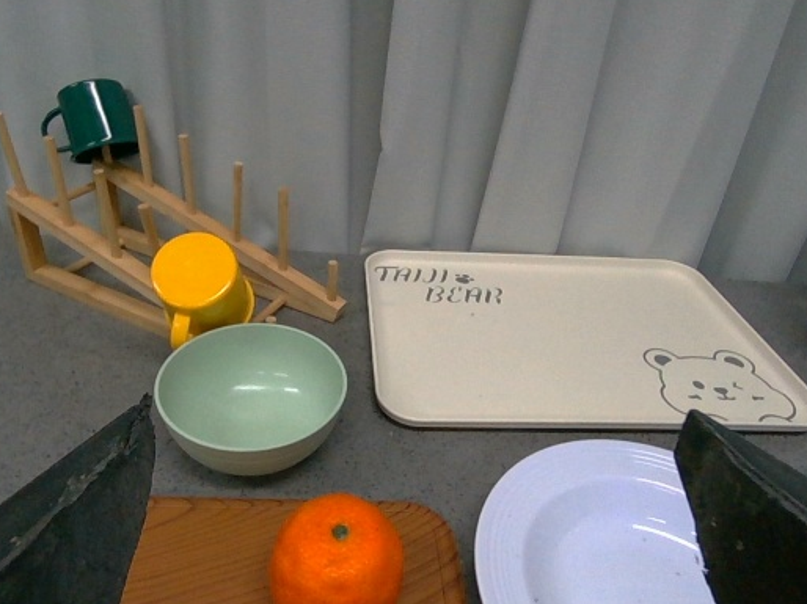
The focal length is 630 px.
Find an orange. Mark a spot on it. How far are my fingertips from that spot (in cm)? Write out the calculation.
Where the fingertips would meet: at (416, 429), depth ≈ 10.2 cm
Orange: at (338, 560), depth ≈ 30.6 cm
Ahead = object depth − fingertip depth = 30.6 − 10.2 = 20.4 cm
Right of the fingertips ≈ -1.7 cm
Down from the fingertips ≈ 10.2 cm
Total distance = √(ahead² + right² + down²) = √(20.4² + (-1.7)² + 10.2²) = 22.9 cm
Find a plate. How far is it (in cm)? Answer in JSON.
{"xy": [595, 595], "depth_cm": 37.9}
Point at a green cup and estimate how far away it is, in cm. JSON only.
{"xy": [96, 110], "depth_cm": 62.3}
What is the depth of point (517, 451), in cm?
48.6
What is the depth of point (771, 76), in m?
0.638
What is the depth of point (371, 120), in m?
0.657
